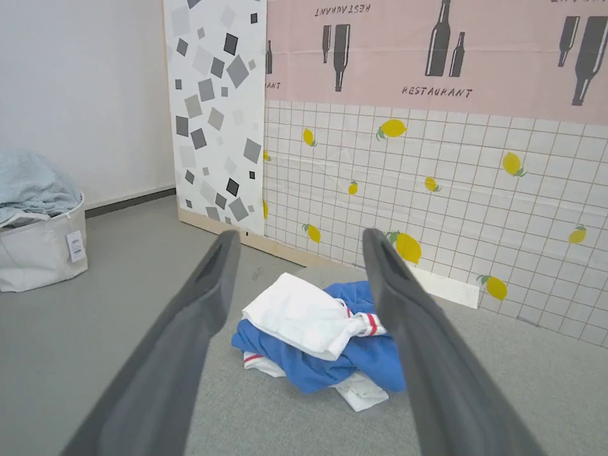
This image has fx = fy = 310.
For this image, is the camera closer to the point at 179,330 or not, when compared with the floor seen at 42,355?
yes
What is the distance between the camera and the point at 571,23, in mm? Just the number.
639
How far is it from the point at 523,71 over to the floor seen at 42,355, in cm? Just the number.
139.9
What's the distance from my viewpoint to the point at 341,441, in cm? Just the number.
27.1
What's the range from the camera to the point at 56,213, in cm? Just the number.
102.3
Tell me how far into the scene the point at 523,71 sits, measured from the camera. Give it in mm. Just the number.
709
